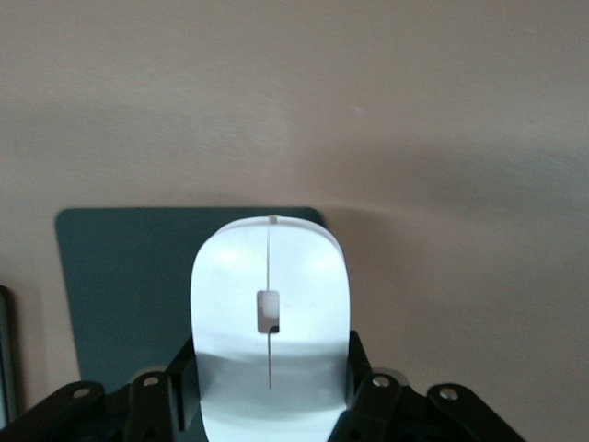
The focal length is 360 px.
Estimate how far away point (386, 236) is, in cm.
19.1
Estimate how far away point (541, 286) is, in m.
0.186
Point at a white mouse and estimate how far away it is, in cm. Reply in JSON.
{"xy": [271, 289], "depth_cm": 12.5}
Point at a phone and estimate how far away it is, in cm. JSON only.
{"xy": [6, 327], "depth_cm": 23.0}
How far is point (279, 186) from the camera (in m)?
0.192
